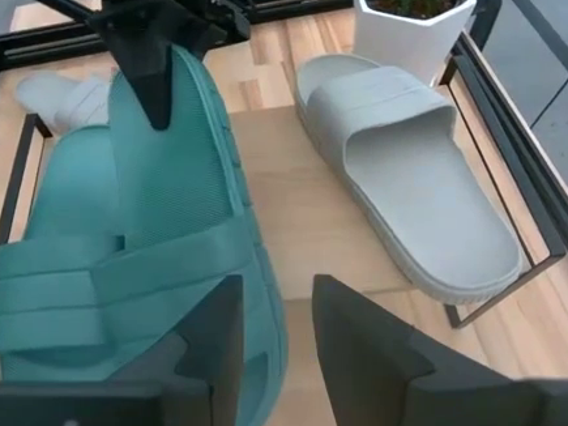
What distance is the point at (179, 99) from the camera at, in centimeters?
Close to 25.0 cm.
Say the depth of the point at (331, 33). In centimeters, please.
68.8 cm.
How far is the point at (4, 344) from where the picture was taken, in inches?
Approximately 9.9 in.
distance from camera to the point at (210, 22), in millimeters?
295 mm or so.
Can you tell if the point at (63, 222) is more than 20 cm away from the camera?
yes
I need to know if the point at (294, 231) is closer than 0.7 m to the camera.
yes
